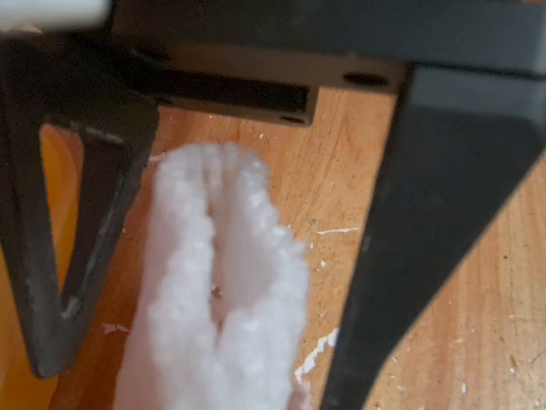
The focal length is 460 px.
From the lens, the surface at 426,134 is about 0.072 meters away.
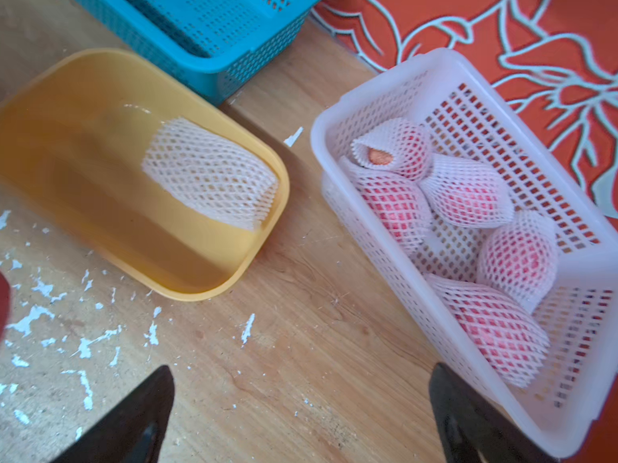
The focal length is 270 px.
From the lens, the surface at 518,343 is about 0.267 meters away.
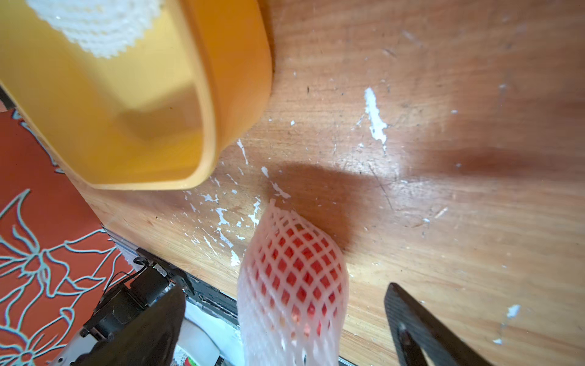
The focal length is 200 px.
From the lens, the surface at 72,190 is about 0.560 meters away.
